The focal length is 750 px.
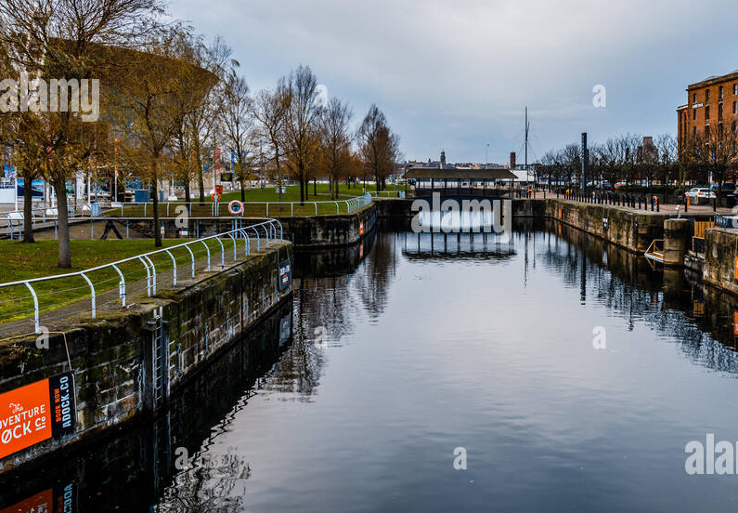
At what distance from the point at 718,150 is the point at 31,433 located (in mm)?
73944

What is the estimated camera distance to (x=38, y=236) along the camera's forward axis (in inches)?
1480

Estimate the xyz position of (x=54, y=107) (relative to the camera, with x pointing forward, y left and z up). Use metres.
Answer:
(22.42, 8.75, 4.18)

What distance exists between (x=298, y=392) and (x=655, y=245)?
34.3 metres

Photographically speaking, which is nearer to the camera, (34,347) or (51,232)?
(34,347)

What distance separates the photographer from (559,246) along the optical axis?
2277 inches

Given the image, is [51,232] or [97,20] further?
[51,232]

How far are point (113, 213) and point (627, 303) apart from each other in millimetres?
33736

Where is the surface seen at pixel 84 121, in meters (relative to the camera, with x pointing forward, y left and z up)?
(23.32, 8.27, 3.96)

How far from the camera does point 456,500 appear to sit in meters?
11.6

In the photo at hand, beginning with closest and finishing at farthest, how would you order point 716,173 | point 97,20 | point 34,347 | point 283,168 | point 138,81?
point 34,347, point 97,20, point 138,81, point 716,173, point 283,168

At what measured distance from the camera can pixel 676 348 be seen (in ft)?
72.6

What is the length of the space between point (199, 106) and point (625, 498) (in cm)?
3546

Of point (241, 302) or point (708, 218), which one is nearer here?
point (241, 302)

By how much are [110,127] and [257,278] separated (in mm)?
6912

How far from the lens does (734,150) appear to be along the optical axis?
72425 millimetres

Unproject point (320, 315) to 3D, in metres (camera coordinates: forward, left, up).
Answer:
(29.58, 1.81, -2.29)

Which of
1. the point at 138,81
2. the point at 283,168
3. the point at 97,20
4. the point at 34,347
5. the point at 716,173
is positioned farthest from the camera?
the point at 283,168

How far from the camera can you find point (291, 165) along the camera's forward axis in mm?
67894

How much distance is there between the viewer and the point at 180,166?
33.8 meters

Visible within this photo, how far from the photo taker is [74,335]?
1345 centimetres

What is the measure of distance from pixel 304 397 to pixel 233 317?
21.2 feet

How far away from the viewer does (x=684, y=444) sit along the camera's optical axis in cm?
1365
